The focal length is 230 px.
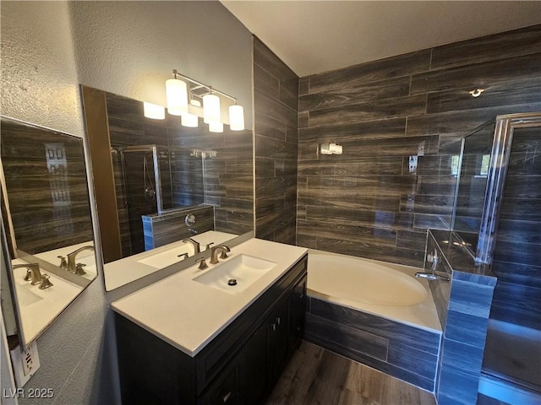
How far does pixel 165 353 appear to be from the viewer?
3.03 feet

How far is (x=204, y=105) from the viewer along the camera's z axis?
1.46 metres

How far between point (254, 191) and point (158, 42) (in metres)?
1.22

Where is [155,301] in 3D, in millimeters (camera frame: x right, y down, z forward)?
(-569, 490, 1126)

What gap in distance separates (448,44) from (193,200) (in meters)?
2.59

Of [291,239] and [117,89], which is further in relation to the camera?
[291,239]

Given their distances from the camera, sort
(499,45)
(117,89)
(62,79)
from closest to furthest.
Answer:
(62,79) < (117,89) < (499,45)

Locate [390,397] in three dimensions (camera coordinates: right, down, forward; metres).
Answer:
(0.79, 1.29, 1.51)

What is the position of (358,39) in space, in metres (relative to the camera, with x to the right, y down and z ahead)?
(0.76, -1.42, 1.98)

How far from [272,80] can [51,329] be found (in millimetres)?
2313

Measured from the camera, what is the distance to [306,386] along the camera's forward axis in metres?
1.57

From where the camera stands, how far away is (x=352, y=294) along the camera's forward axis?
2.38 metres

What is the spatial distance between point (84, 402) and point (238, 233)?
1278 millimetres

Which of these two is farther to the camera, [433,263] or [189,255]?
[433,263]

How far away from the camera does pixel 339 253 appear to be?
277 centimetres

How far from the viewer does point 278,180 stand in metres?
2.45

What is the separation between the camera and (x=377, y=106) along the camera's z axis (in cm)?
239

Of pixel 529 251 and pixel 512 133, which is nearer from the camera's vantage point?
pixel 512 133

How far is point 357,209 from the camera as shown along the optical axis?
2.61 meters

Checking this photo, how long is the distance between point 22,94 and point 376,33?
90.5 inches

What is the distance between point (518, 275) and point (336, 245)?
1.57 metres

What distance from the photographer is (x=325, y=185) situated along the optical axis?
9.04ft

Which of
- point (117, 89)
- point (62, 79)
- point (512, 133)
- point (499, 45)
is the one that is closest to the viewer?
point (62, 79)
